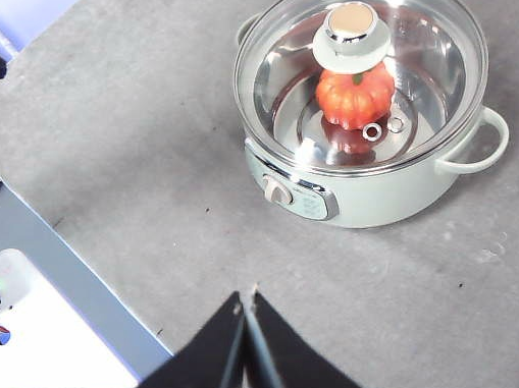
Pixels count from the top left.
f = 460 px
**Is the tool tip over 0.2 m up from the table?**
yes

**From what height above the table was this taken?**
~0.496 m

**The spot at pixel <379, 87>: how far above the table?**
~0.106 m

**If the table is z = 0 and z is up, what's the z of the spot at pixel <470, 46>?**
~0.136 m

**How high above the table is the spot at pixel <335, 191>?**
~0.110 m

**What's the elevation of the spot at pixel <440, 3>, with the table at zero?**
~0.141 m

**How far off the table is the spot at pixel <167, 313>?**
~0.000 m

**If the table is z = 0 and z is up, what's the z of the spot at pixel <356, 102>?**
~0.100 m

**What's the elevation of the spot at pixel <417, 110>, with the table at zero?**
~0.041 m

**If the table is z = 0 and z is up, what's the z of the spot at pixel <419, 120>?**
~0.039 m

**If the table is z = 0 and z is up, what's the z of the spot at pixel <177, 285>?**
~0.000 m

